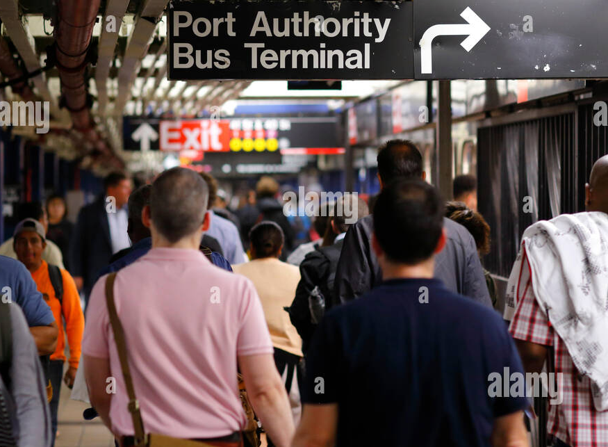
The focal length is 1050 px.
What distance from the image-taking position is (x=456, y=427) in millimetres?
2640

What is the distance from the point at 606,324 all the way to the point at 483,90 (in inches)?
171

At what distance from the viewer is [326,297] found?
5.22 m

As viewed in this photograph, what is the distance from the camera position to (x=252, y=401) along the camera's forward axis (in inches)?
134

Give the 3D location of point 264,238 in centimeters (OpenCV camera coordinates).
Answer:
(-25, 10, 677)

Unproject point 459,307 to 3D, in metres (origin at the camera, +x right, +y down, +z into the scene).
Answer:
(0.40, 0.21, 2.67)

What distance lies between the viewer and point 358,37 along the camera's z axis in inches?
213

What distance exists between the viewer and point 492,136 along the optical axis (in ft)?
26.4

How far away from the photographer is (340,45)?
5.39m

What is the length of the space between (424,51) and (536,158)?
6.38 ft

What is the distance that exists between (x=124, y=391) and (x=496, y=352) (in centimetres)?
123

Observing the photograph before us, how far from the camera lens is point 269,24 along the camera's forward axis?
17.5 ft

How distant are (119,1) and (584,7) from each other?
2.39 metres

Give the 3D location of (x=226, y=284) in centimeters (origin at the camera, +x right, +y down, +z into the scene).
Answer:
(-24, 19, 329)

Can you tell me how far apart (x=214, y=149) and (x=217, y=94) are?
4.07m

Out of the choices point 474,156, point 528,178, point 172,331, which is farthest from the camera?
point 474,156

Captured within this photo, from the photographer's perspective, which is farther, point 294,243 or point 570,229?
point 294,243

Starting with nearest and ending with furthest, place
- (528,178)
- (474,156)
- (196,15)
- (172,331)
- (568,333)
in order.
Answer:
1. (172,331)
2. (568,333)
3. (196,15)
4. (528,178)
5. (474,156)

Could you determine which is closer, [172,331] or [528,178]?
[172,331]

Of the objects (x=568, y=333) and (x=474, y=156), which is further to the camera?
(x=474, y=156)

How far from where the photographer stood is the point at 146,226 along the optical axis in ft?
15.4

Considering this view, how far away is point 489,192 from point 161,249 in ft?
16.9

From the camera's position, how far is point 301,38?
5.36 meters
